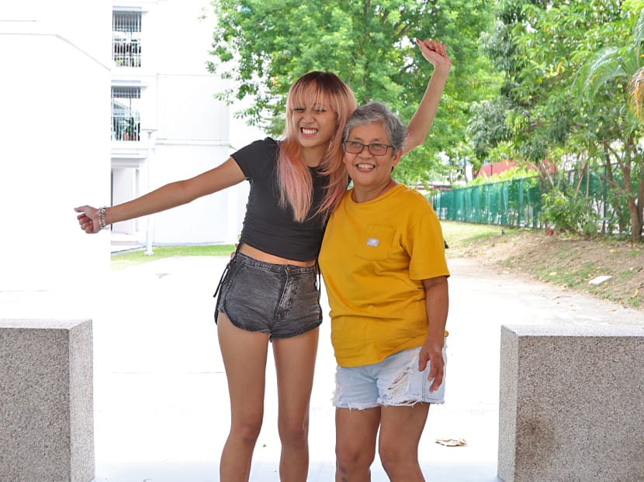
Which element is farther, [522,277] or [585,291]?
[522,277]

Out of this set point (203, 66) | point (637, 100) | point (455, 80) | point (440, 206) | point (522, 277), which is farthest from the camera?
point (440, 206)

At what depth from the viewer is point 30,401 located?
3604mm

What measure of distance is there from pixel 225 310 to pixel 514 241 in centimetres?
2036

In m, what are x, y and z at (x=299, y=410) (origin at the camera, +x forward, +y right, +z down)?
(3.18, -0.09, 0.69)

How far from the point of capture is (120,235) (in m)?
36.4

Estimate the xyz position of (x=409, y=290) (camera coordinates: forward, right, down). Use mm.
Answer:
(2756, 307, 173)

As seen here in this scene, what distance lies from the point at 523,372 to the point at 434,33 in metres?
19.8

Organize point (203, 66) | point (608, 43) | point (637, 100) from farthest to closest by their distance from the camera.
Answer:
point (203, 66), point (608, 43), point (637, 100)

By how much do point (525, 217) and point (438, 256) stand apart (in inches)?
929

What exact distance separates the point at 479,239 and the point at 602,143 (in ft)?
30.6

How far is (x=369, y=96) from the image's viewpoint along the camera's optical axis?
21.9 m

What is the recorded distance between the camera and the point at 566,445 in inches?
142

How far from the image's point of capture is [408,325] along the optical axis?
2.75m

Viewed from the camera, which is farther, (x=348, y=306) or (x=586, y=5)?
(x=586, y=5)

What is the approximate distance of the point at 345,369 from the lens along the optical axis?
290cm

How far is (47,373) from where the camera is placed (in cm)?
358

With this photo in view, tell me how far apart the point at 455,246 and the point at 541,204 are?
4.22 meters

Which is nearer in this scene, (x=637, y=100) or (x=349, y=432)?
(x=349, y=432)

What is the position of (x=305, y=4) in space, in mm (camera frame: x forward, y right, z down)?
(21750, -462, -6570)

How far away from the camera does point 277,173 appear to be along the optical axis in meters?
3.04

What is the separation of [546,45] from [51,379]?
1394 cm

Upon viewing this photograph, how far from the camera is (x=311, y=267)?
315 cm
